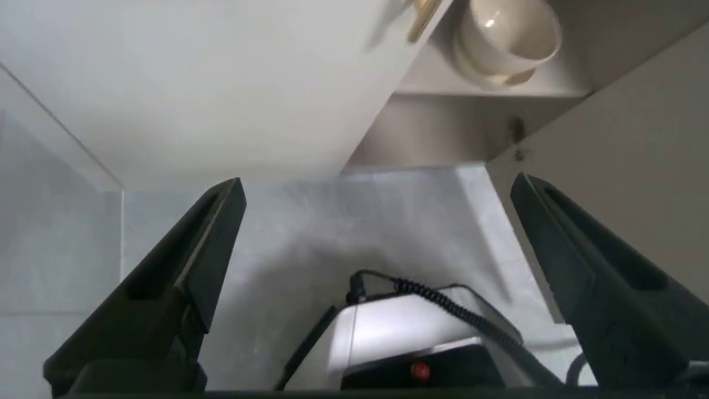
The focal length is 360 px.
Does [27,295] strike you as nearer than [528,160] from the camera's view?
Yes

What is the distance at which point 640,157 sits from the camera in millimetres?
524

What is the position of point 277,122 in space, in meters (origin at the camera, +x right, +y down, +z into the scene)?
(-0.100, -0.107, 0.479)

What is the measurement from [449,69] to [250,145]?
0.997 feet

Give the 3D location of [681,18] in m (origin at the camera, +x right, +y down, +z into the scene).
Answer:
(0.421, -0.237, 0.458)

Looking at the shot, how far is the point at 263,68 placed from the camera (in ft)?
1.200

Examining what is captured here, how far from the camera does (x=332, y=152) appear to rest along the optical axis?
61.8 centimetres

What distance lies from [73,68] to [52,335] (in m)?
0.322

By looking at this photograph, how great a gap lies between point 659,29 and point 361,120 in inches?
16.51

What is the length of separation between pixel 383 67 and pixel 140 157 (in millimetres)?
359

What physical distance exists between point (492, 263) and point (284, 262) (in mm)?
529

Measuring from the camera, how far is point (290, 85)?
40.5 centimetres

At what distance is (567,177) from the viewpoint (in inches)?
25.24

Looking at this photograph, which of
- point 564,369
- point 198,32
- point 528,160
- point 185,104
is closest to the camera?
point 198,32

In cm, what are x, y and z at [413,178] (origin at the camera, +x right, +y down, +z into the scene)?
(15.6, -6.3, 93.5)

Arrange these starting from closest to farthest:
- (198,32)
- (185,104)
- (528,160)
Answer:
1. (198,32)
2. (185,104)
3. (528,160)

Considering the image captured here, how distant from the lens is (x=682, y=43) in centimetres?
45.5

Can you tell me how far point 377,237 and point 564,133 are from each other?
44.0 centimetres

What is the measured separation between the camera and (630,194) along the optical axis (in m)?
0.548

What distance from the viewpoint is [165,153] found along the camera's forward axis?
502mm

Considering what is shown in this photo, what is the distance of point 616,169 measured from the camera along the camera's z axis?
560 millimetres

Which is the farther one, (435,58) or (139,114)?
(435,58)

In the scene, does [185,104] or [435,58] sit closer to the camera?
[185,104]
